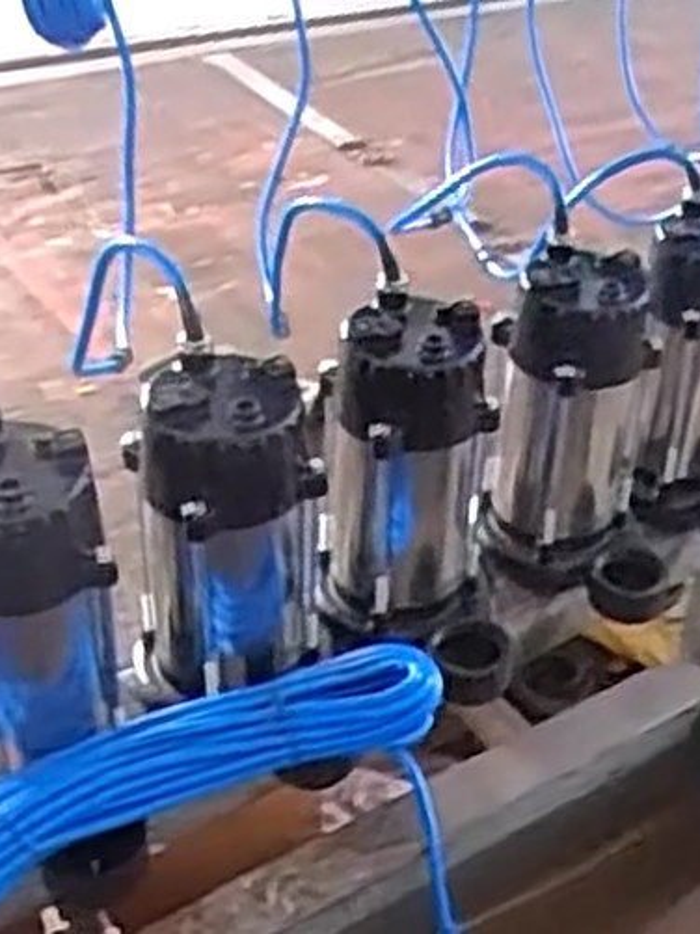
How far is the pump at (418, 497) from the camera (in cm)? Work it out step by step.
Edges: (423, 295), (452, 702)
Physical span ≈ 25.7 cm
Span in pixels = √((452 − 423)² + (702 − 295)²) = 408 px
Focal length ≈ 1350 px
Depth = focal length × physical span / span in pixels = 1350 × 25.7 / 408 = 85.0 cm
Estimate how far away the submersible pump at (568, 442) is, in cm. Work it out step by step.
Edges: (568, 244), (553, 596)
Physical span ≈ 24.2 cm
Span in pixels = √((568 − 553)² + (596 − 244)²) = 352 px
Depth = focal length × physical span / span in pixels = 1350 × 24.2 / 352 = 92.8 cm
